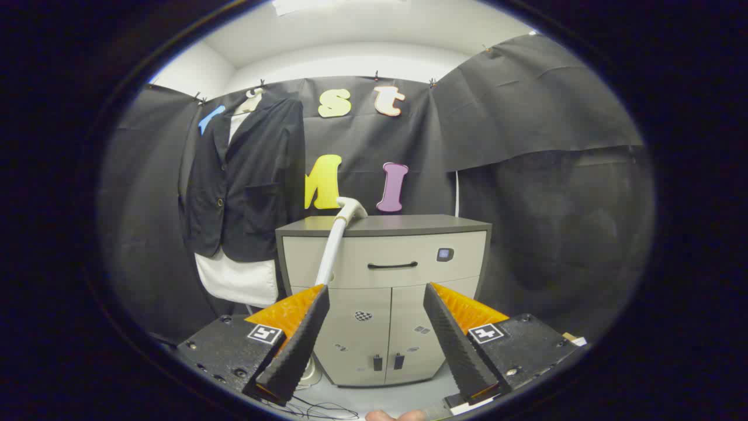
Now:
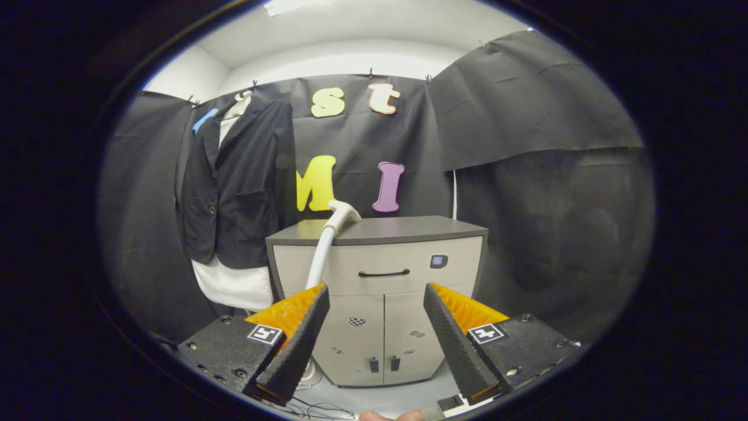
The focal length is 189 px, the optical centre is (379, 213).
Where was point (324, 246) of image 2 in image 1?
[335, 237]
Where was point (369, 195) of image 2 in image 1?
[373, 195]
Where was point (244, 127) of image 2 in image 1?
[255, 123]
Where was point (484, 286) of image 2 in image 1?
[485, 285]
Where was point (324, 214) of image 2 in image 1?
[328, 212]
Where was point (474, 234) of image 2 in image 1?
[479, 229]
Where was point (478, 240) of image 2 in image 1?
[482, 234]
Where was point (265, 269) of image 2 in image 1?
[272, 262]
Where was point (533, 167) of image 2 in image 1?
[533, 167]
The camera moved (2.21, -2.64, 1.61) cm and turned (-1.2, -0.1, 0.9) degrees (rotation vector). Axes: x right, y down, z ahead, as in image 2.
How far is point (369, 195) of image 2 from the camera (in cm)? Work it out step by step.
Same point in image 1: (373, 195)
Lens distortion: small
Without the rotation = (373, 195) rotated by (1.2, 0.1, -0.9) degrees = (373, 191)
Shift in x = 373 - 369 = 4 px, too small to triangulate
Estimated depth ≈ 100.1 cm
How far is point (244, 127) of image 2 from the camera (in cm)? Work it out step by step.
Same point in image 1: (255, 123)
Lens distortion: too large to triangulate
Estimated depth ≈ 42.0 cm
